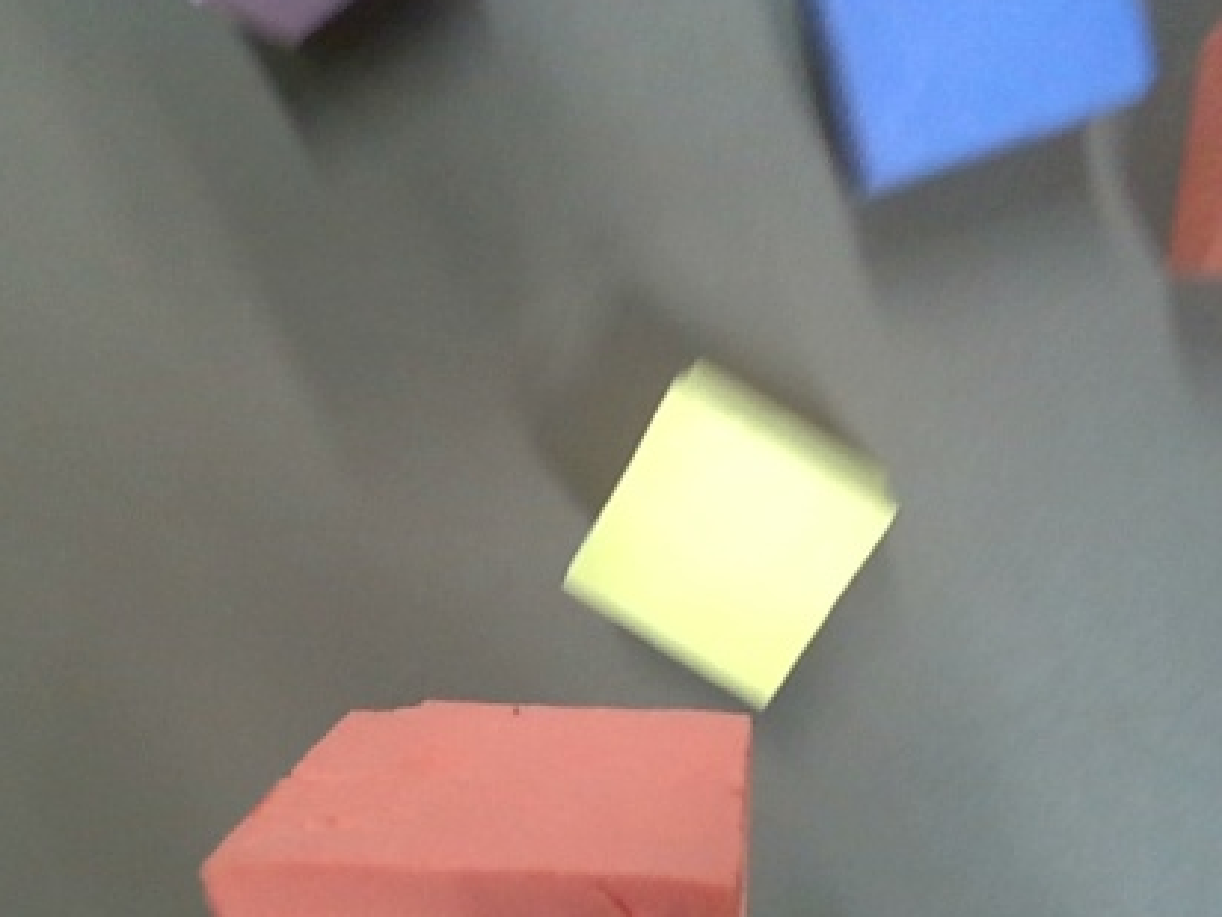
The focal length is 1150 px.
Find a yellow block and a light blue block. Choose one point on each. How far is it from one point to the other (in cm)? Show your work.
Yellow block: at (737, 523), depth ≈ 29.0 cm
Light blue block: at (974, 10), depth ≈ 24.9 cm
Difference across the image ≈ 11.9 cm
Depth difference = 29.0 - 24.9 = 4.1 cm
Total distance = sqrt(difference across the image^2 + depth difference^2) = sqrt(11.9^2 + 4.1^2) = 12.6 cm
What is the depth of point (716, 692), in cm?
36.7
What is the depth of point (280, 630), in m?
0.388
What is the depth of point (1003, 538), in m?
0.337
